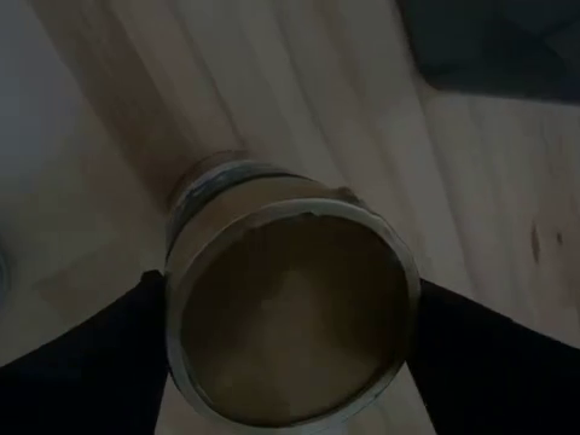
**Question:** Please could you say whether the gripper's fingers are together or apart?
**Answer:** The gripper's fingers are apart, with the round container between them.

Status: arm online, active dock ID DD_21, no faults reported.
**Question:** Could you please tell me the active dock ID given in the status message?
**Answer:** The active dock ID is DD_21.

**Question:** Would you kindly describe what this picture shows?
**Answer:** A dim view from above shows a round, brownish container between two black gripper fingers over a wooden surface, with a dark object near the top right corner.

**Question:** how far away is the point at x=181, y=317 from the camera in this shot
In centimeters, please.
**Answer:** approximately 8.4 centimetres

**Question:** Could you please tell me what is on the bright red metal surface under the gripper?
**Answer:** The surface is actually pale wood, not red metal.

